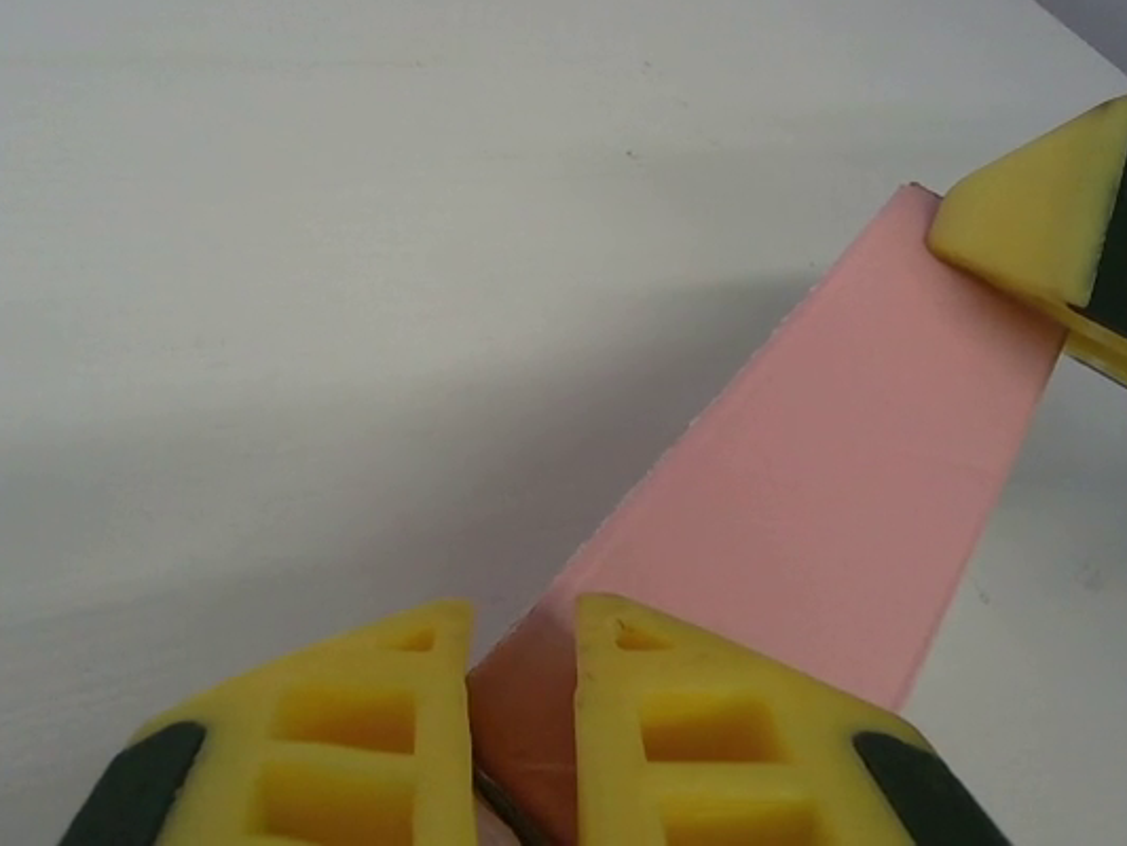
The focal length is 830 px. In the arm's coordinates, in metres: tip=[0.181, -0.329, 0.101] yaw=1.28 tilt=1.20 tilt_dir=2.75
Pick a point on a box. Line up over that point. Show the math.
Box: at (842, 466)
Going straight down, the gripper lands at: (434, 828)
Offset right in the image: about 0.047 m
Offset up in the image: about 0.035 m
Image right, in the arm's axes = (cos(yaw), sin(yaw)) = (cos(1.28), sin(1.28)) = (0.287, 0.958)
Image up, in the arm's axes = (-sin(yaw), cos(yaw)) = (-0.958, 0.287)
Move = offset right * image right + offset up * image up = 0.047 * (0.287, 0.958) + 0.035 * (-0.958, 0.287) = (-0.020, 0.055) m
Goal = tip + move = (0.181, -0.329) + (-0.020, 0.055) = (0.161, -0.274) m
Length of the move = sqrt((-0.020)^2 + 0.055^2) = 0.059 m
Lined up to begin with (within 0.02 m)? 0.059 >= 0.02, so no
